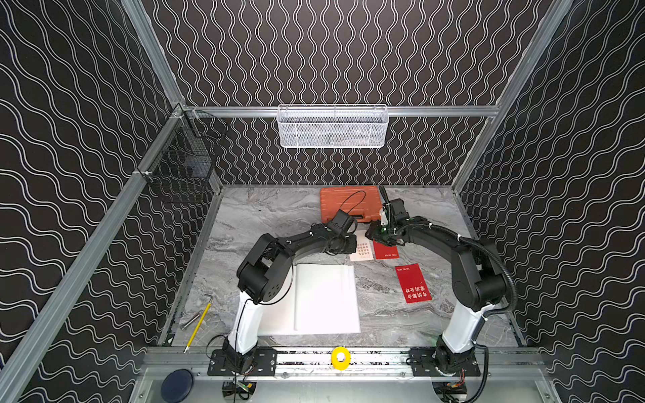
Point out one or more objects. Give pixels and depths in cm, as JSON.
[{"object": "yellow pencil", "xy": [190, 342], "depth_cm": 79.8}, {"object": "black wire mesh basket", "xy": [189, 152], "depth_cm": 105.0}, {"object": "yellow tape roll", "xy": [340, 365], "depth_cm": 74.9}]
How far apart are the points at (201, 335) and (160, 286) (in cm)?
21.5
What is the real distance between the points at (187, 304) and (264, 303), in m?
0.499
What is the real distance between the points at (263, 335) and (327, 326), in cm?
21.0
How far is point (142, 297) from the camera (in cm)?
76.3
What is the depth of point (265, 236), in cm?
57.7
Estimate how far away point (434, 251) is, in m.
0.620
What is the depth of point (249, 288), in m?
0.552
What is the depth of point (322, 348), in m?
0.792
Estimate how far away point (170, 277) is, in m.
0.905
